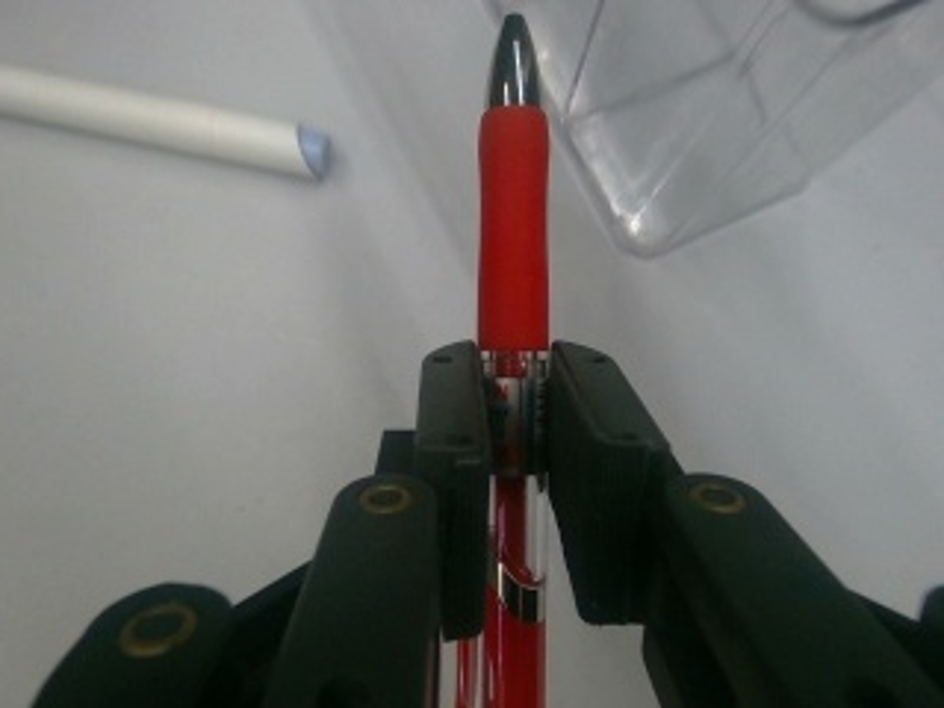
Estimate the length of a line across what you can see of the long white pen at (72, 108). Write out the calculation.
Actual size ≈ 1.3 cm
Edge pixels: (68, 129), (78, 80)
Apparent size = √((78 − 68)² + (129 − 80)²) = 50 px
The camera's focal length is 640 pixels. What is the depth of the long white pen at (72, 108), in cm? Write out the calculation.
Distance from the camera = focal length × actual size ÷ apparent size = 640 × 1.3 ÷ 50 = 16.6 cm
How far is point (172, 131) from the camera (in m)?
0.16
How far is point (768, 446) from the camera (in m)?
0.16
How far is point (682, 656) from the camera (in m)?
0.06
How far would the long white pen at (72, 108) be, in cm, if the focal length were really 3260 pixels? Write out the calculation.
Distance from the camera = focal length × actual size ÷ apparent size = 3260 × 1.3 ÷ 50 = 84.8 cm
